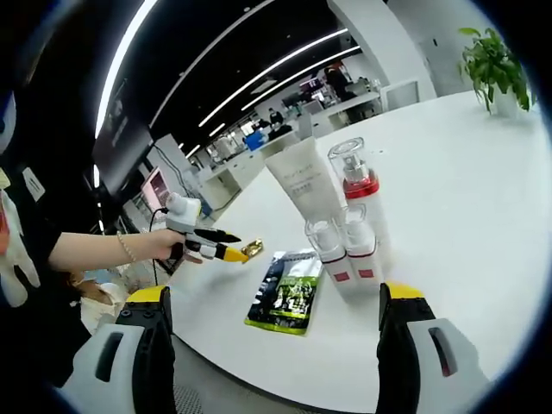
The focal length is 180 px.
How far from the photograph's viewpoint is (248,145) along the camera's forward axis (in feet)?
9.62

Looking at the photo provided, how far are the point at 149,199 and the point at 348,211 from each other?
3.405ft

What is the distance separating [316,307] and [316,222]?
0.13 metres

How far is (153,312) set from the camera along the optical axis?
0.214 ft

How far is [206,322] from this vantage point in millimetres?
297

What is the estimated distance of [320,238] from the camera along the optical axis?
16.3 cm

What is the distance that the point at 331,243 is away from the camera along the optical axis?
6.42 inches

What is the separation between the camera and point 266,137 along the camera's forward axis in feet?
9.29

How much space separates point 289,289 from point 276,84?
572.8cm

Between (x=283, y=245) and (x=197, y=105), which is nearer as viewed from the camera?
(x=283, y=245)

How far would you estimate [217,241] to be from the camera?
416 mm

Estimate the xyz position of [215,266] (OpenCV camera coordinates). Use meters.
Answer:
(-0.162, 0.165, 0.469)

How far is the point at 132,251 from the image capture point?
282 mm

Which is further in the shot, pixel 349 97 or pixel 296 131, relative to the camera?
pixel 349 97

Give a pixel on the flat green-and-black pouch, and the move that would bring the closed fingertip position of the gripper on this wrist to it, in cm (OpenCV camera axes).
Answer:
[289, 291], offset (1.3, 7.6, 13.7)

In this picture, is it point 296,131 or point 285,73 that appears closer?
point 296,131

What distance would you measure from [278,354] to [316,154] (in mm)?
247

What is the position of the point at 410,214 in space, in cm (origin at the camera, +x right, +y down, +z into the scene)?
(22.8, 1.1, 24.2)
